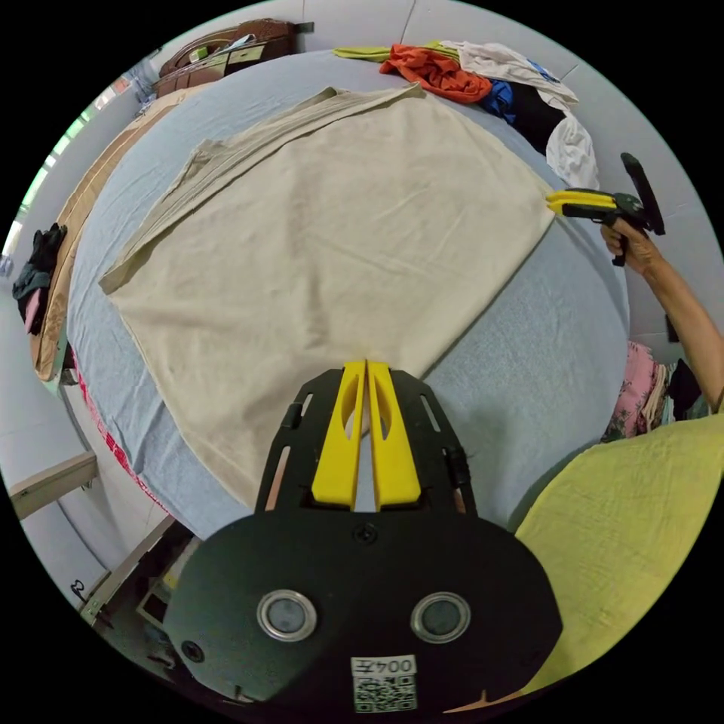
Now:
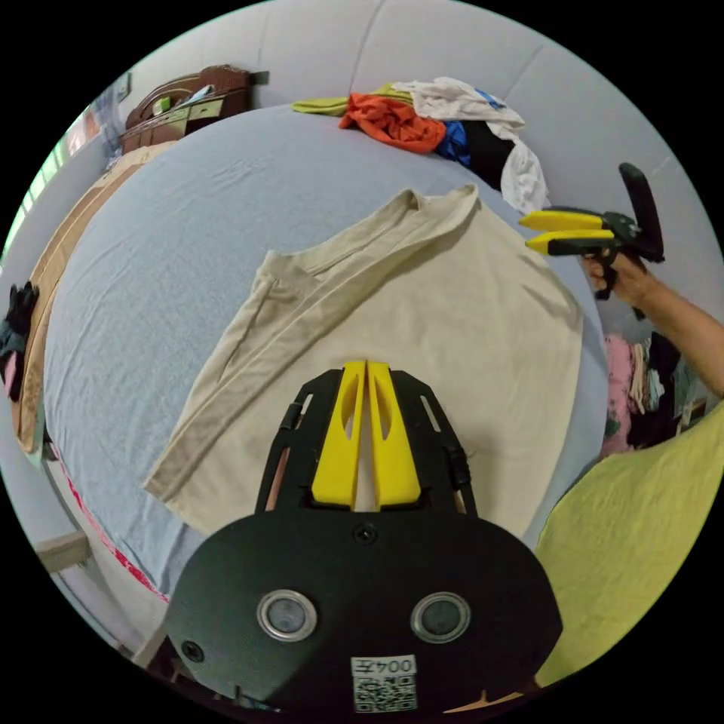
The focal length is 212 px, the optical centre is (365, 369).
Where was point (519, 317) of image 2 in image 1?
[533, 268]
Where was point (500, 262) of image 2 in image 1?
[523, 212]
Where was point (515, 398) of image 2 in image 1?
[508, 344]
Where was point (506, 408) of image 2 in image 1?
[494, 350]
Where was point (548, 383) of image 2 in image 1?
[552, 346]
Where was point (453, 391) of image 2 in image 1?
[435, 312]
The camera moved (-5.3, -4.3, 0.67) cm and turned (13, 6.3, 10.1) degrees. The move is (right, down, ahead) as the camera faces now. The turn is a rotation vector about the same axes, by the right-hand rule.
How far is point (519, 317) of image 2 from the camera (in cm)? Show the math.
Match in image 1: (533, 268)
Lens distortion: too large to triangulate
Depth by eye ≈ 27.3 cm
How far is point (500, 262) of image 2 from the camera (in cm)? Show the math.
Match in image 1: (523, 212)
Lens distortion: too large to triangulate
Depth by eye ≈ 29.5 cm
